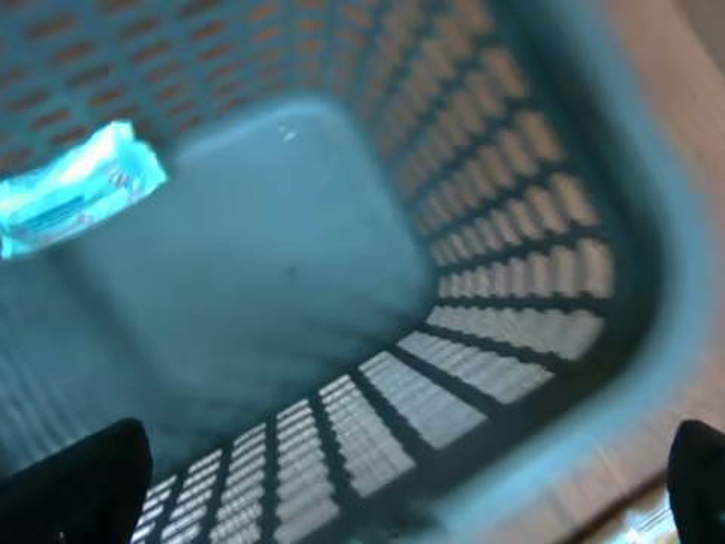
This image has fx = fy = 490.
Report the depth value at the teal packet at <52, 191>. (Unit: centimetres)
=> 34.3
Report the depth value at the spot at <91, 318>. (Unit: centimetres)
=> 39.2
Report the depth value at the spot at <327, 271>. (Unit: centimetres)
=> 41.6
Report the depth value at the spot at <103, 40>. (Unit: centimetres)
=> 27.0
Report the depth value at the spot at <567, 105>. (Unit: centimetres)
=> 20.9
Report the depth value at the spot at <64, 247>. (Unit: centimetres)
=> 39.3
